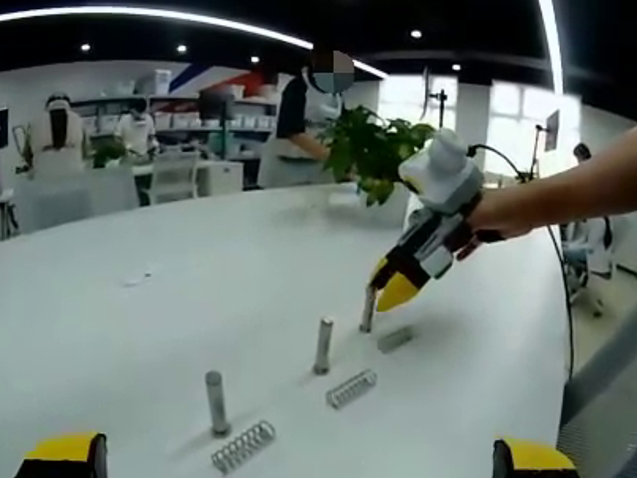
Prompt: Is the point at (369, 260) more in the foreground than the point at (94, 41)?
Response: Yes

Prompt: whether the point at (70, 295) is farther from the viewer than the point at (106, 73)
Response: No

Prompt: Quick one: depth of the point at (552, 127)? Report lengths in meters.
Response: 3.14 m

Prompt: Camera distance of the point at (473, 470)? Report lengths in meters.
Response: 0.18 m

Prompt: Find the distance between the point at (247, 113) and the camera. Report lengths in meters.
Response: 4.94 m

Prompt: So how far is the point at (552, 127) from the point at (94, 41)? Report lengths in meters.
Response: 6.12 m

